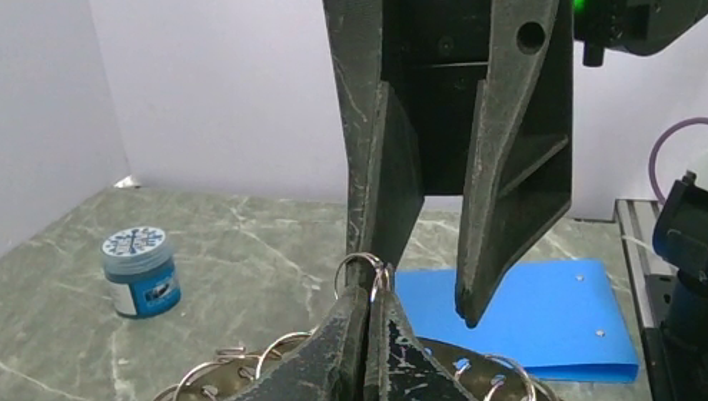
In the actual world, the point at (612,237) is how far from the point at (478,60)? approx. 57.3 centimeters
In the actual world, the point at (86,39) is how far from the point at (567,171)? approx. 81.6 centimeters
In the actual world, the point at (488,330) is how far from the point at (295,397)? approx. 49.1 centimeters
